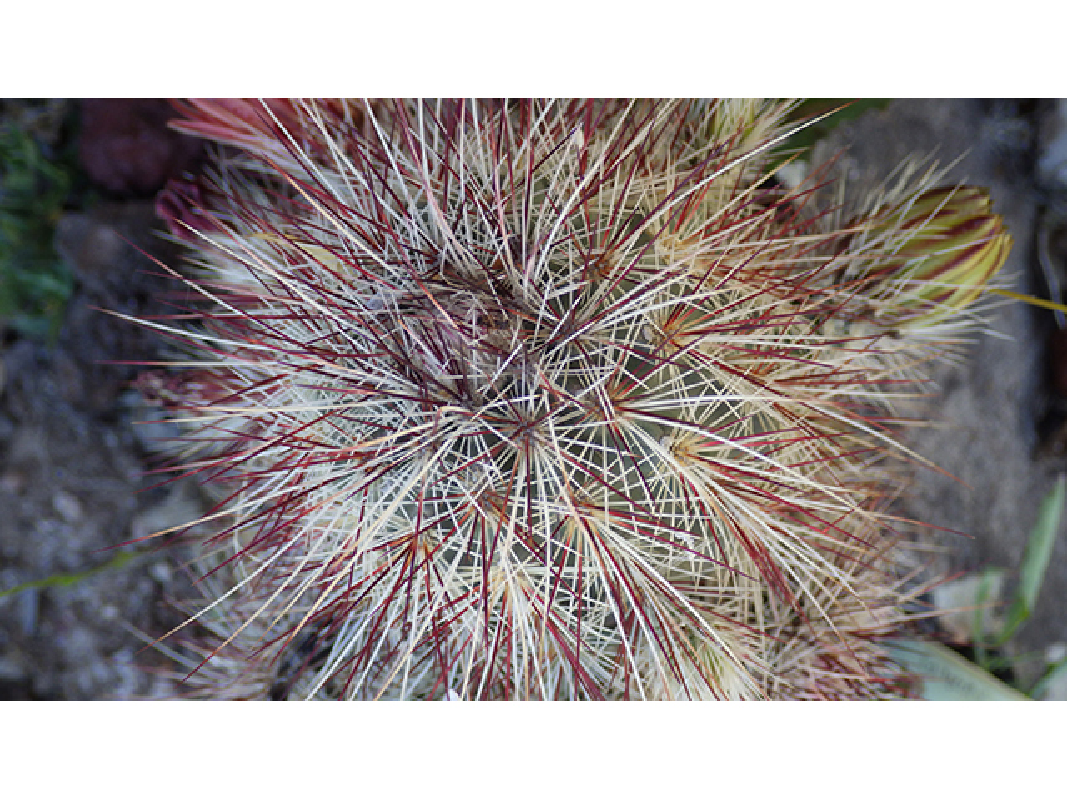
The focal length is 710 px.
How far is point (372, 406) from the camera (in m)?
0.07
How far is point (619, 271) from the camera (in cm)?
6.9
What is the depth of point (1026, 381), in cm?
13.4
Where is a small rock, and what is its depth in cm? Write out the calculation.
Pixel: (134, 146)
Endpoints: (82, 132), (195, 161)
Size in the image = √((195 − 82)² + (161 − 132)²) = 117 px
Actual size ≈ 1.8 cm
Distance = focal length × actual size / size in the image = 710 × 1.8 / 117 = 10.9 cm
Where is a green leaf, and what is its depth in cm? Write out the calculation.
Pixel: (1036, 558)
Endpoints: (1006, 641), (1064, 476)
Size in the image = √((1064 − 1006)² + (641 − 476)²) = 175 px
Actual size ≈ 2.9 cm
Distance = focal length × actual size / size in the image = 710 × 2.9 / 175 = 11.8 cm
